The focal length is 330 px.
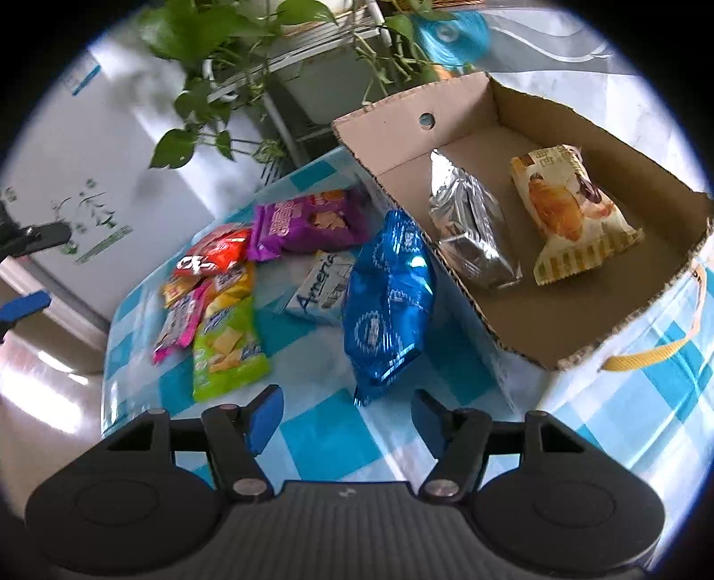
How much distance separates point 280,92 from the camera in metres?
0.552

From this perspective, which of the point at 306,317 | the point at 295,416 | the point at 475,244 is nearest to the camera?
the point at 475,244

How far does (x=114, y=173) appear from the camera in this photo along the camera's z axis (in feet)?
1.178

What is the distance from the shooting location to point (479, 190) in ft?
0.672

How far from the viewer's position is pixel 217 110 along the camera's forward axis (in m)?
0.401

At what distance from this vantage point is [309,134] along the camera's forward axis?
24.35 inches

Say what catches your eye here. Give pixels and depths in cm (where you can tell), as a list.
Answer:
- green packet [228, 344]: 25.7 cm
- purple packet [308, 223]: 28.9 cm
- silver packet [473, 232]: 16.9 cm
- pink packet [179, 321]: 28.8 cm
- cardboard box [527, 312]: 18.7 cm
- blue packet [388, 304]

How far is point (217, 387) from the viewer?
24.2 cm

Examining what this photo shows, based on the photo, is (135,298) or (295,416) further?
(135,298)

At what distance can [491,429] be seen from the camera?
78mm

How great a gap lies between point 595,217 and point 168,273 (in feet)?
1.558

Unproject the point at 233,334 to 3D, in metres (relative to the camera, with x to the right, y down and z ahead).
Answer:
(-0.093, 0.025, 0.263)

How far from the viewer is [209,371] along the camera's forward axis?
0.249 meters

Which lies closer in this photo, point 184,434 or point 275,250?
point 184,434

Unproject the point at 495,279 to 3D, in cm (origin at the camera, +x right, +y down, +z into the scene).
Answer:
(9.0, -1.6, 18.7)

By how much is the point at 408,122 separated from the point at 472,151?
0.073 metres

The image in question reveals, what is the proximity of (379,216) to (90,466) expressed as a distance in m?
0.292
